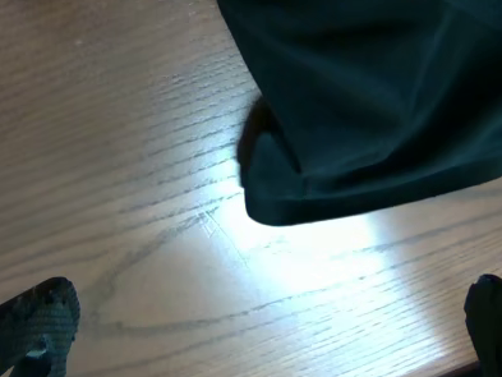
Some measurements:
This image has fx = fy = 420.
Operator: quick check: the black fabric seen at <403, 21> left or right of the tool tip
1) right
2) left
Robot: 1
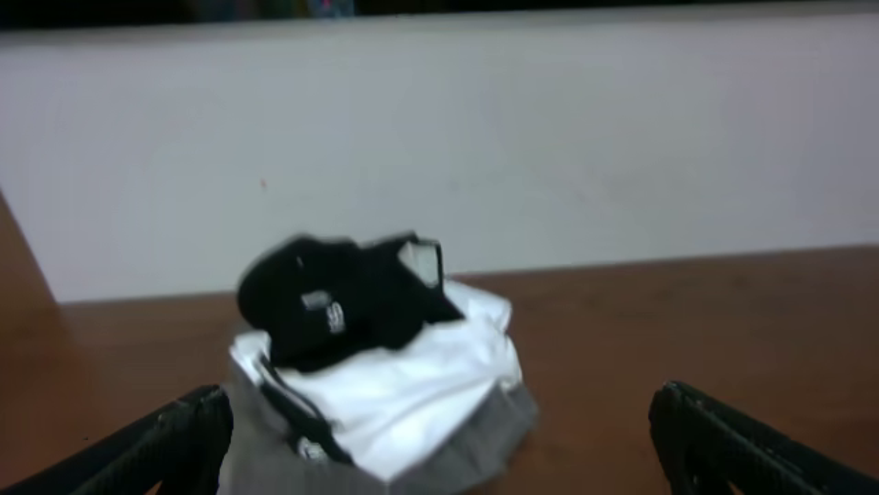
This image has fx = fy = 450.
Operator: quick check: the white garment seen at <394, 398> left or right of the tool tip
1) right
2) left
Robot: 2
